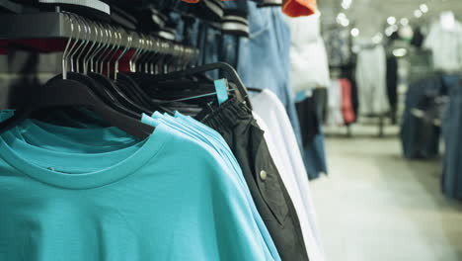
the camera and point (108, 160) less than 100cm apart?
no

